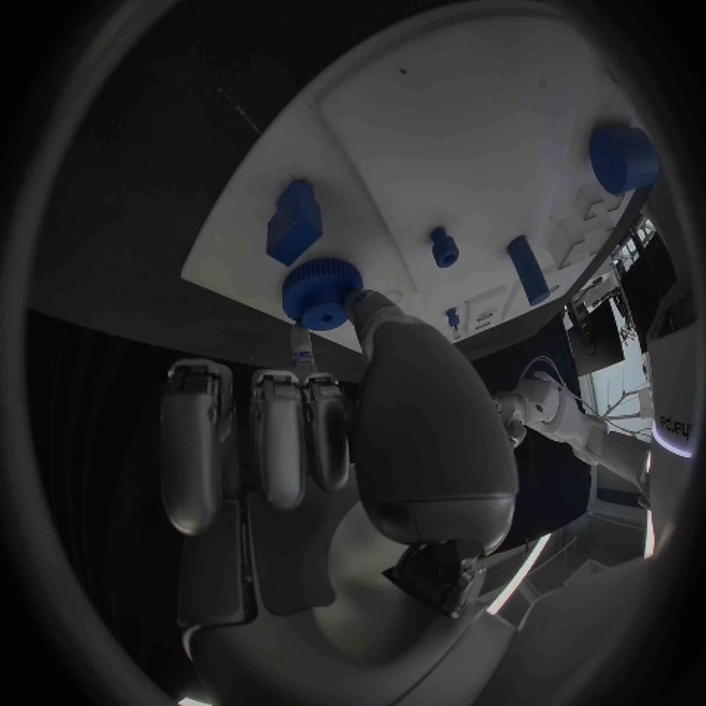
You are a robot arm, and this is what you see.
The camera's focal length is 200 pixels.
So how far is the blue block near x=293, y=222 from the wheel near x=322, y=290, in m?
I'd say 0.059 m.
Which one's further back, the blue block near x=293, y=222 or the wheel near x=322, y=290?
The wheel is further.
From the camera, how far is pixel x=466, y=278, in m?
I'd say 0.137 m.
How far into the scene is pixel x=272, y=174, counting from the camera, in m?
Estimated at 0.067 m.
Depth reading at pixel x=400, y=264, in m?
I'd estimate 0.135 m.
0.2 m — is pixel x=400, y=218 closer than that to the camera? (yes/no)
yes
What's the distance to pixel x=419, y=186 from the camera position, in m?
That's 0.069 m.
